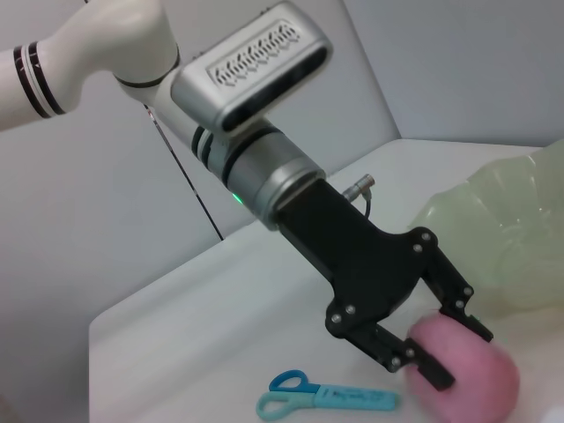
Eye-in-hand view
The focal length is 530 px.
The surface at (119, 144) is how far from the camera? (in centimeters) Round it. 80
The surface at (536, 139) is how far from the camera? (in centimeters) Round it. 67
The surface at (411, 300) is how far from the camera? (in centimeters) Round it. 48
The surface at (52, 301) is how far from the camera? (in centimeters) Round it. 80
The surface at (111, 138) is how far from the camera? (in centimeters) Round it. 80
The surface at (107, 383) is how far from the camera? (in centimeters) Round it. 60
